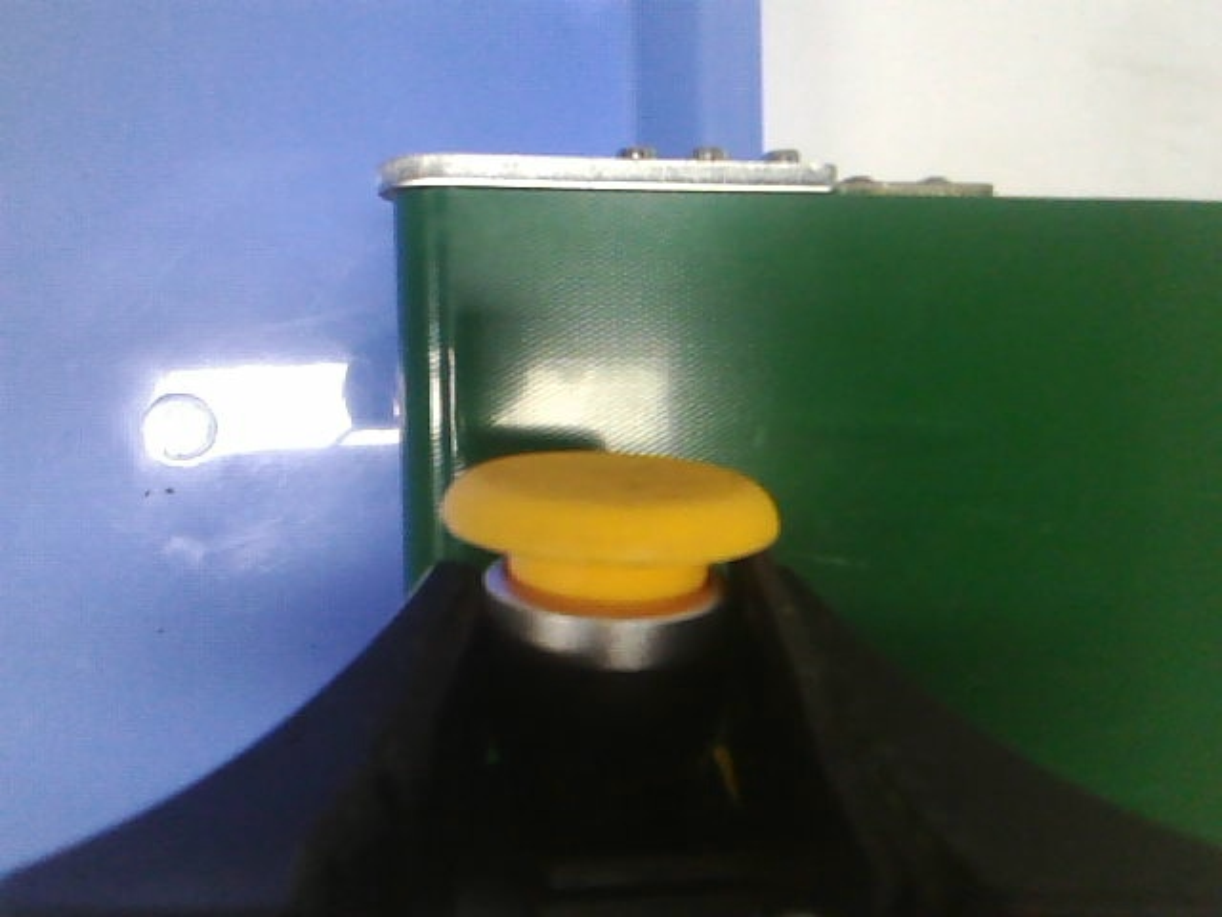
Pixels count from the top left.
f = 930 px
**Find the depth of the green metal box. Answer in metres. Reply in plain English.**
The green metal box is at a depth of 0.181 meters.

